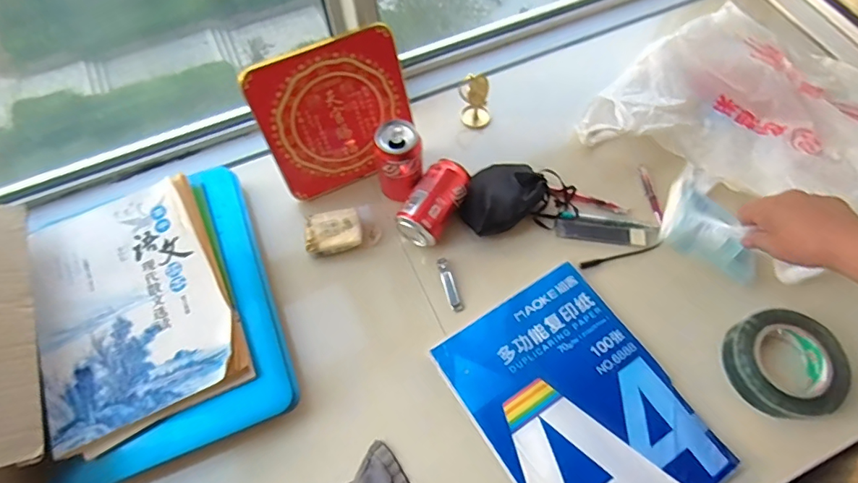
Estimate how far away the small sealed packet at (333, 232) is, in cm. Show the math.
Endpoints: (304, 232), (363, 232)
Physical span: about 8.2 cm
Span in pixels = 363 - 304 = 59 px
Focal length: about 490 px
Distance = focal length * physical span / span in pixels = 490 * 8.2 / 59 = 68.1 cm
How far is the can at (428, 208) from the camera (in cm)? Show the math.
Endpoints: (455, 162), (408, 241)
Physical span: about 12.7 cm
Span in pixels = sqrt((455 - 408)^2 + (241 - 162)^2) = 92 px
Distance = focal length * physical span / span in pixels = 490 * 12.7 / 92 = 67.6 cm
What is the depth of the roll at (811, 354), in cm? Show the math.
Endpoints: (721, 362), (849, 362)
Physical span: about 15.4 cm
Span in pixels = 849 - 721 = 128 px
Distance = focal length * physical span / span in pixels = 490 * 15.4 / 128 = 59.0 cm
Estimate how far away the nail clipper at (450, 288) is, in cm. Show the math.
Endpoints: (440, 258), (458, 312)
Physical span: about 7.6 cm
Span in pixels = sqrt((458 - 440)^2 + (312 - 258)^2) = 57 px
Distance = focal length * physical span / span in pixels = 490 * 7.6 / 57 = 65.3 cm
